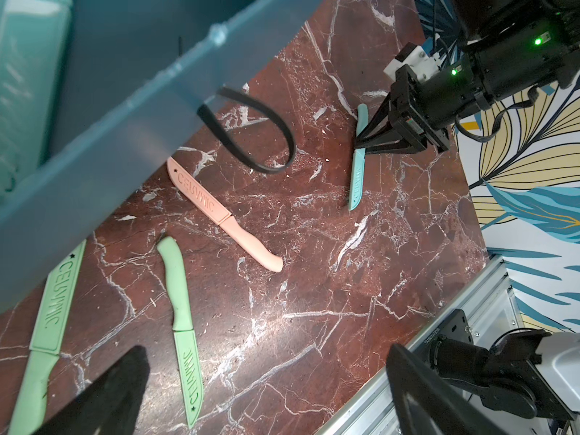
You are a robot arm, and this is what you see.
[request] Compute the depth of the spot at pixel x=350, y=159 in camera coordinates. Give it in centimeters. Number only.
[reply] 39.0
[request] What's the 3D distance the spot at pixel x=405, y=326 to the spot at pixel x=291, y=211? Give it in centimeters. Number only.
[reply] 26.7
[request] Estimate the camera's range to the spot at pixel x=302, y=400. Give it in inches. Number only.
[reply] 11.7
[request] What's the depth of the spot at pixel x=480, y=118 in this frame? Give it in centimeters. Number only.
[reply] 56.7
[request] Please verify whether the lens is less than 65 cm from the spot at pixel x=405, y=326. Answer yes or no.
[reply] Yes
